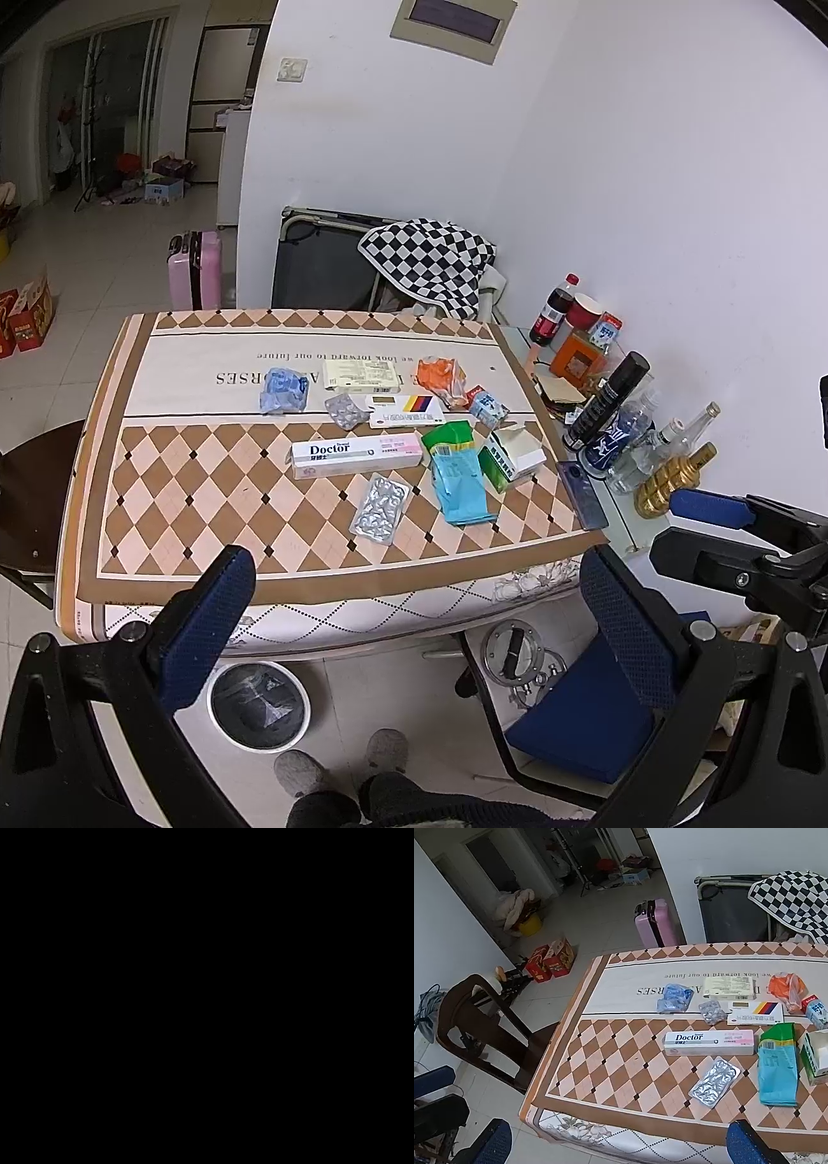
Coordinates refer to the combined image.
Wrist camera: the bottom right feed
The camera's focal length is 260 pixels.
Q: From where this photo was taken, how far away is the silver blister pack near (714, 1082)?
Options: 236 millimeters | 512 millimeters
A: 512 millimeters
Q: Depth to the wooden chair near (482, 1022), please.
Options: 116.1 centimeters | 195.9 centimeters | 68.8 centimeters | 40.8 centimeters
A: 116.1 centimeters
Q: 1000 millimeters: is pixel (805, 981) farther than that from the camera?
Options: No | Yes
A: No
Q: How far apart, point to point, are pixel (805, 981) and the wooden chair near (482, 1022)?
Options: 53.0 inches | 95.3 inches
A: 53.0 inches
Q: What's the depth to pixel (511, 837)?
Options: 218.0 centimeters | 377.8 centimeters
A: 377.8 centimeters
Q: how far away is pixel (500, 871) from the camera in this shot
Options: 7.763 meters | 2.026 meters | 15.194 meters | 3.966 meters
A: 3.966 meters
